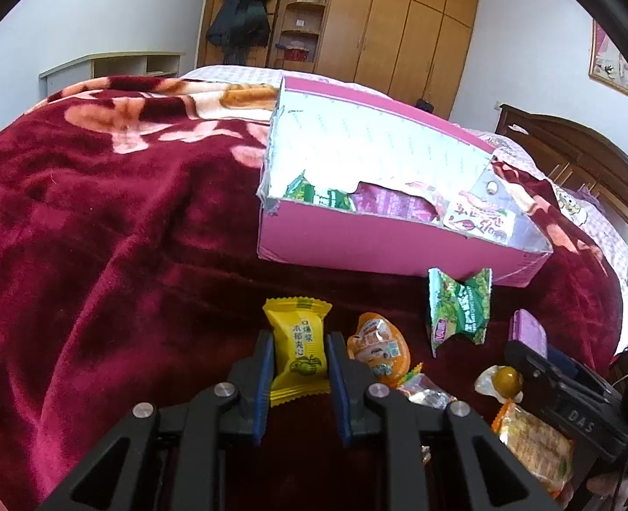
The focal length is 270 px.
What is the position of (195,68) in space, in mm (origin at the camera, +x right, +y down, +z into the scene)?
(-1404, -2337, 2485)

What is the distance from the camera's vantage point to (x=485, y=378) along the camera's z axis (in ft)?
0.481

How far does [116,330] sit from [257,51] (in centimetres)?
339.9

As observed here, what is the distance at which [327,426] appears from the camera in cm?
11.2

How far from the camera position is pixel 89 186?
0.468 ft

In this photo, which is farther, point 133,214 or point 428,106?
point 428,106

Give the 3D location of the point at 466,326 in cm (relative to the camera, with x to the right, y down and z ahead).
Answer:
(9.9, 4.4, 15.0)

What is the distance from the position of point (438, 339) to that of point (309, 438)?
0.337ft

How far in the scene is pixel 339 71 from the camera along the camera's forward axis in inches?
90.32

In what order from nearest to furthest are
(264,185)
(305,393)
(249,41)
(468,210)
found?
1. (305,393)
2. (264,185)
3. (468,210)
4. (249,41)

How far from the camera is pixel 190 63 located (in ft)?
7.609

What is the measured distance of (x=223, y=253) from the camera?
0.163 meters

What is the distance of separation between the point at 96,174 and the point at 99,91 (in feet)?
0.696

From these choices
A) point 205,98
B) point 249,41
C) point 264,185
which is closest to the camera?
point 264,185

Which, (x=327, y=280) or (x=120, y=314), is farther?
(x=327, y=280)

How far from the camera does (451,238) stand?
157 millimetres

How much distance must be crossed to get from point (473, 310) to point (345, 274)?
0.093 metres

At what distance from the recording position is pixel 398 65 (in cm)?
222.3

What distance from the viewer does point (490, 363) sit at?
6.18 inches

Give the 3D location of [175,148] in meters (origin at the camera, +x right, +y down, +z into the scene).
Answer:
(-0.132, -0.106, 0.222)

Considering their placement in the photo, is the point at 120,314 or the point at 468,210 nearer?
the point at 120,314

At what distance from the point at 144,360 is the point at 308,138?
25.4cm
